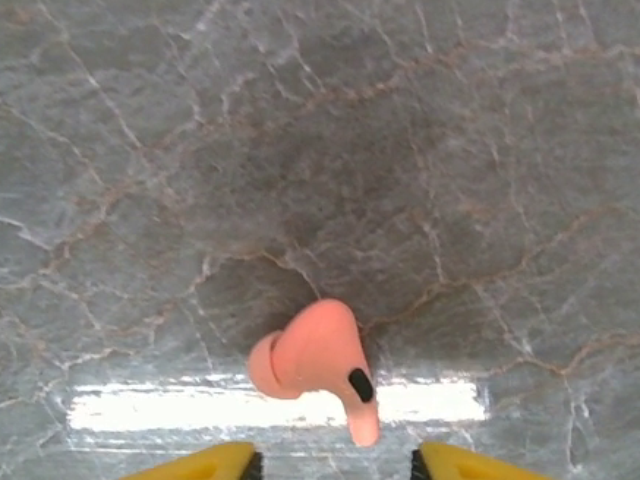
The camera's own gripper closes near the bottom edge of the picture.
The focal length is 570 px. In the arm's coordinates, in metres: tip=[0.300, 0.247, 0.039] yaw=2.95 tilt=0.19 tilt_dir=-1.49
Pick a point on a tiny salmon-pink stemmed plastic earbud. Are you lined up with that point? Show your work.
Tiny salmon-pink stemmed plastic earbud: pixel (311, 356)
Where the gripper would land: (341, 421)
Error right in the image ≈ -0.005 m
Error up in the image ≈ 0.014 m
Image right, in the arm's axes = (cos(yaw), sin(yaw)) = (cos(2.95), sin(2.95)) = (-0.982, 0.190)
Image up, in the arm's axes = (-sin(yaw), cos(yaw)) = (-0.190, -0.982)
Move = error right × image right + error up × image up = -0.005 × (-0.982, 0.190) + 0.014 × (-0.190, -0.982) = (0.002, -0.015) m
New position = tip + move = (0.300, 0.247) + (0.002, -0.015) = (0.302, 0.232) m
Length of the move = √(0.002² + (-0.015)²) = 0.015 m
Lined up (within 0.02 m)? 0.015 < 0.02, so yes
